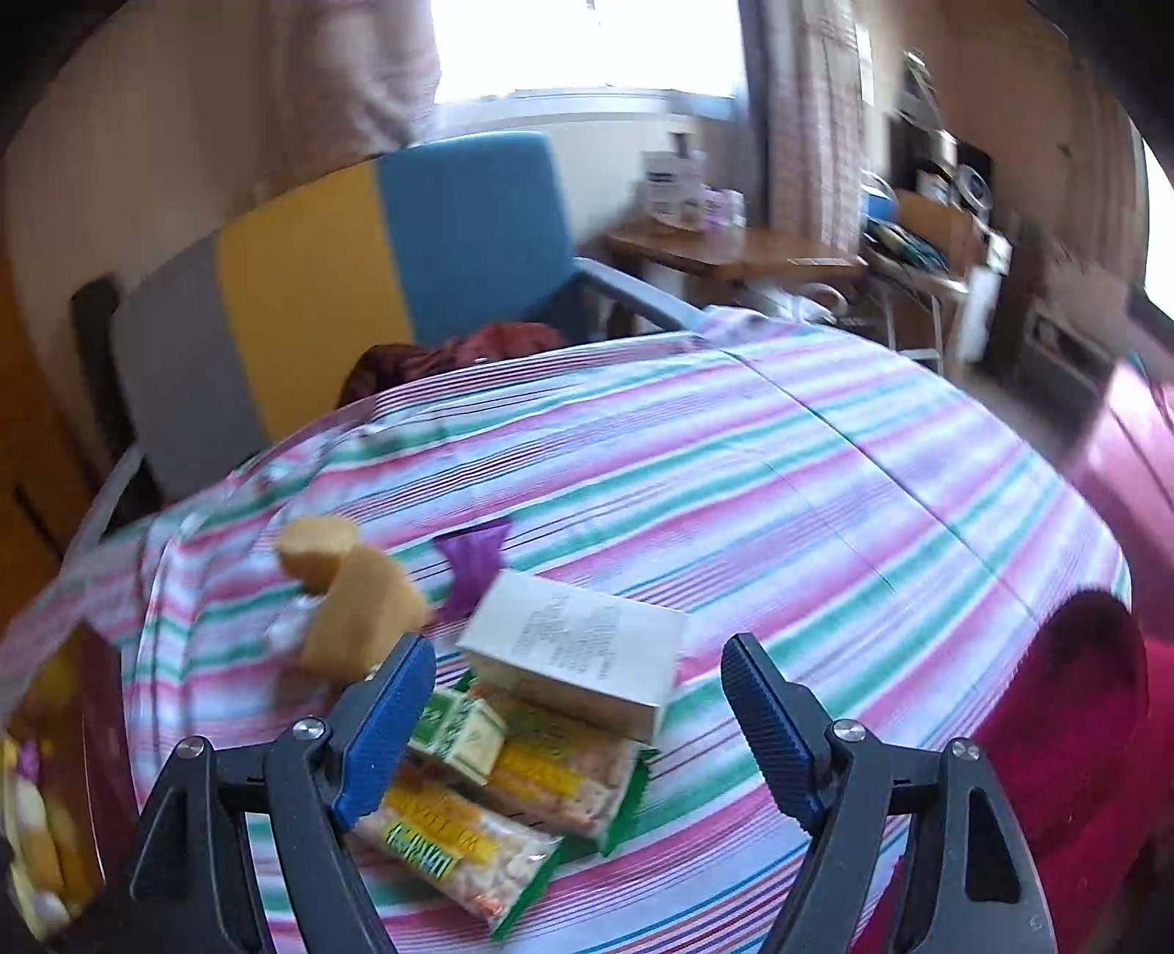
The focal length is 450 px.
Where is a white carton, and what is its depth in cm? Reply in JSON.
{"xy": [596, 657], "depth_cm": 18.7}
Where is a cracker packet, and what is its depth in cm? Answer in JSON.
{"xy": [569, 773], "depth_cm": 17.6}
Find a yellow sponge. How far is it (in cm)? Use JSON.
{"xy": [373, 604], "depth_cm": 22.3}
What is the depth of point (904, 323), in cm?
136.7
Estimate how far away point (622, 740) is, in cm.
18.6
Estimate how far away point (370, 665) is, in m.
0.206
